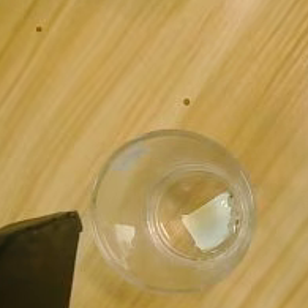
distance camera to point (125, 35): 307 mm
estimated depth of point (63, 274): 115 mm
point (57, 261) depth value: 114 mm
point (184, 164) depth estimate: 285 mm
